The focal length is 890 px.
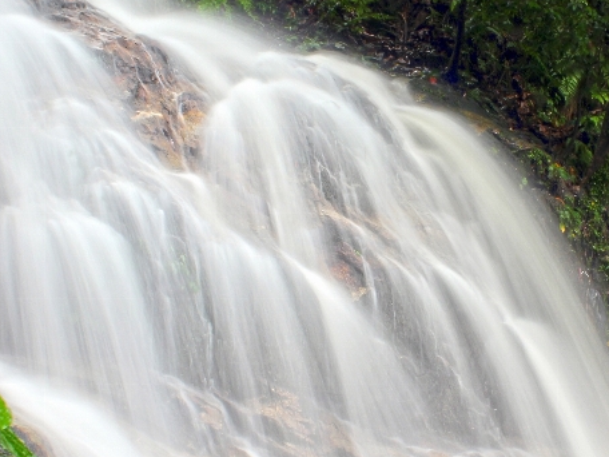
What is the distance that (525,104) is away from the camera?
854 cm

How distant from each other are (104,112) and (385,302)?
2290mm

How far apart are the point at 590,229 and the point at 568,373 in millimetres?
1723

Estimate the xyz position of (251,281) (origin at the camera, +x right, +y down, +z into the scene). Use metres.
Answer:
(-0.31, 0.32, 5.48)

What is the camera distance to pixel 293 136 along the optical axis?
6658 millimetres

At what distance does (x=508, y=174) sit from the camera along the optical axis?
23.8 ft

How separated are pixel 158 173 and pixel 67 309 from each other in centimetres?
122

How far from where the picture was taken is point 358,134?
6.95 meters

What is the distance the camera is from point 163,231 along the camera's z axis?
5.50 m

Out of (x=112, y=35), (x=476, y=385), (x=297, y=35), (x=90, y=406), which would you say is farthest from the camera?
(x=297, y=35)

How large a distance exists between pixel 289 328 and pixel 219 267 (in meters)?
0.56

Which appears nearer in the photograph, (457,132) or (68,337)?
(68,337)

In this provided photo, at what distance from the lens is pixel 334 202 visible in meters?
6.26

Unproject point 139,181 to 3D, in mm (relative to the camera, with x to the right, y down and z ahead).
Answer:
(-1011, -298, 5762)

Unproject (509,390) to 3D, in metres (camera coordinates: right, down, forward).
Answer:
(1.32, 1.05, 5.66)

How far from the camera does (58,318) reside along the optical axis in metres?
5.02

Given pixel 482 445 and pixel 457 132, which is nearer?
pixel 482 445

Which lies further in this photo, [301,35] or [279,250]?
[301,35]

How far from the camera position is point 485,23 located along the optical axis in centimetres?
775

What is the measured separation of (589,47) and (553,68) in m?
1.10

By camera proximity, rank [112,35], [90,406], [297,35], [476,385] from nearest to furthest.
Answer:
[90,406], [476,385], [112,35], [297,35]

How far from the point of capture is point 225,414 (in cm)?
489

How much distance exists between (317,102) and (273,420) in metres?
2.99
